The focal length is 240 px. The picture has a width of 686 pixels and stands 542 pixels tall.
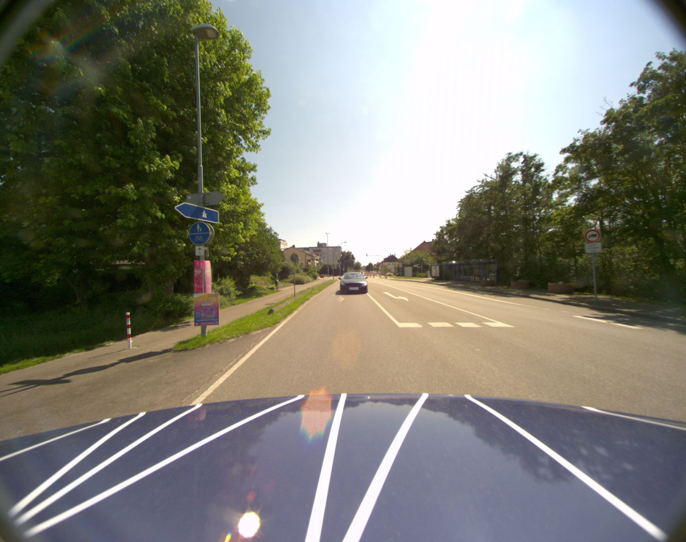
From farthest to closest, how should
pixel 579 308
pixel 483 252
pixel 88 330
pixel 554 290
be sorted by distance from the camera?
pixel 483 252 → pixel 554 290 → pixel 579 308 → pixel 88 330

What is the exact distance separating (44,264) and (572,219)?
24.2m

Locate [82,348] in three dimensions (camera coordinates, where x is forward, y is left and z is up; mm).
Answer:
(7219, 7852, -2235)

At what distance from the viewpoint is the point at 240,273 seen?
21855 mm

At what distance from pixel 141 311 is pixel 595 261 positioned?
25.4m

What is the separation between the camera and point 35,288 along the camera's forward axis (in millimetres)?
13658

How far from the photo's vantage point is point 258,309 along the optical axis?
45.1 feet

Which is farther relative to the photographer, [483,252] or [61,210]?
[483,252]

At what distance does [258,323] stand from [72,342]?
5415 millimetres

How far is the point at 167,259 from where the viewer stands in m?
9.62

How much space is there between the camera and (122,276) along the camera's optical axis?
18.9m

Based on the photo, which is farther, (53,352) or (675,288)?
(675,288)

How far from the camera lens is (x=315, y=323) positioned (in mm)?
7770

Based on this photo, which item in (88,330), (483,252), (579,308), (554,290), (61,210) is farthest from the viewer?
(483,252)

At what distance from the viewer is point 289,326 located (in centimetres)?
754

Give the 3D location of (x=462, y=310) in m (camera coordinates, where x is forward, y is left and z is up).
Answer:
(9.88, -4.84, -1.51)

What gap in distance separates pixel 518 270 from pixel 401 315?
55.7 feet

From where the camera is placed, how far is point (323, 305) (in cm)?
1171

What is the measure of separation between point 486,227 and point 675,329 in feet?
55.3

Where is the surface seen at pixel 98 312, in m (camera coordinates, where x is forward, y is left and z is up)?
(9.39, 9.58, -1.51)

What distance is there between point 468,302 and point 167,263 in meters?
14.0

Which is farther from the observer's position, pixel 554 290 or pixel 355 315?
pixel 554 290

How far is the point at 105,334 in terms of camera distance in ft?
26.4
